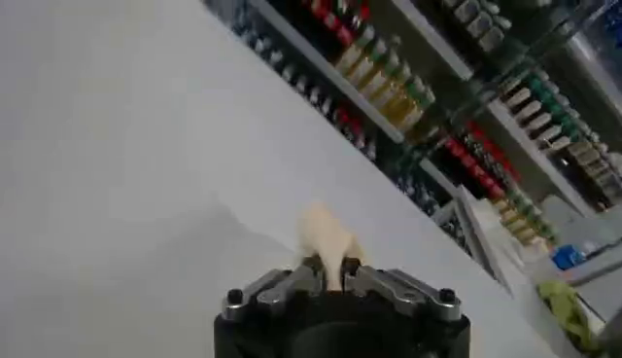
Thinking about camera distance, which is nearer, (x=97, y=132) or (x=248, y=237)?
(x=97, y=132)

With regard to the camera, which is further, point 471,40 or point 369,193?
point 471,40

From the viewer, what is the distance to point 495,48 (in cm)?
124.0

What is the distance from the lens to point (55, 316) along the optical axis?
0.16 m

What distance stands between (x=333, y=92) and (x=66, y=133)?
1388 mm

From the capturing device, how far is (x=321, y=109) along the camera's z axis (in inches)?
54.40

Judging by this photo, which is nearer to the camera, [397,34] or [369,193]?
[369,193]

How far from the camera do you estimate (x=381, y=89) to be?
1320mm

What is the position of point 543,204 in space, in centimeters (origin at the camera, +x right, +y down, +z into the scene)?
(134.5, 12.5, 184.7)

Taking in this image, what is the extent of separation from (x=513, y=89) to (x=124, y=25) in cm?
142.0

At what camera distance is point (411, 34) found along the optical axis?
1479 mm

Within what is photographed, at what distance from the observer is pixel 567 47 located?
1.23 m

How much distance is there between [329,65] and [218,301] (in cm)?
118.2

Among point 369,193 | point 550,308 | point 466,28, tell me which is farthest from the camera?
point 466,28

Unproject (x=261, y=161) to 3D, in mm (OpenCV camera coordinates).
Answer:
(-59, -25, 377)

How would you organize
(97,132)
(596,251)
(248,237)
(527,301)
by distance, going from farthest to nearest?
(596,251)
(527,301)
(248,237)
(97,132)

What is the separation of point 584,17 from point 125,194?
1.41 m

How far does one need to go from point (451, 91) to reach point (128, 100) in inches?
51.68

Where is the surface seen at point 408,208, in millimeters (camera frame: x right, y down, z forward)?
(193, 51, 640)

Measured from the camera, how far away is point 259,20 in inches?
57.85

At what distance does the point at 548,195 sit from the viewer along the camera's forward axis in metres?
1.82

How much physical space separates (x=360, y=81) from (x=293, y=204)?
1069mm

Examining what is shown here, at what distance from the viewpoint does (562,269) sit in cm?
100.2
